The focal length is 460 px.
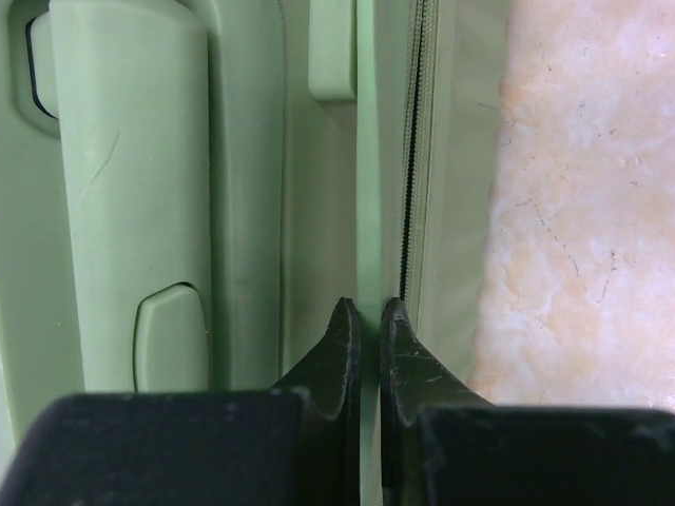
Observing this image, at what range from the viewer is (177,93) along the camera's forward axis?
105 millimetres

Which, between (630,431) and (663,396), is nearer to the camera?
(630,431)

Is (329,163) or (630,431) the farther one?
(329,163)

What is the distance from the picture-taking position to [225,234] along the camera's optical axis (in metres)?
0.121

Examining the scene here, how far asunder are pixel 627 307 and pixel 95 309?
10.15 inches

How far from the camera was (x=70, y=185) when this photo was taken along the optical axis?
0.338 ft

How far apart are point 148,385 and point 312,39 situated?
103 mm

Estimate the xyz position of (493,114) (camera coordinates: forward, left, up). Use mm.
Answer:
(265, -93, 83)

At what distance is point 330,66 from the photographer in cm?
13.2

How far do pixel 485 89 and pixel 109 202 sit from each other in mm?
212

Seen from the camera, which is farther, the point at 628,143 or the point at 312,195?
the point at 628,143

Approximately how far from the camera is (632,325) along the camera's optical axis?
243 mm

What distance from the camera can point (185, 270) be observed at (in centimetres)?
11.2

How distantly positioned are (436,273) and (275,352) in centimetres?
10.5

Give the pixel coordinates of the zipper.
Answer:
(408, 157)

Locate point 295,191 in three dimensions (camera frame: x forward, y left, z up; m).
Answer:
(0.137, 0.012, 0.018)

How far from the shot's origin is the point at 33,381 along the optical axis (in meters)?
0.129

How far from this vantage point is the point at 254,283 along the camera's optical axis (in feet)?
0.422
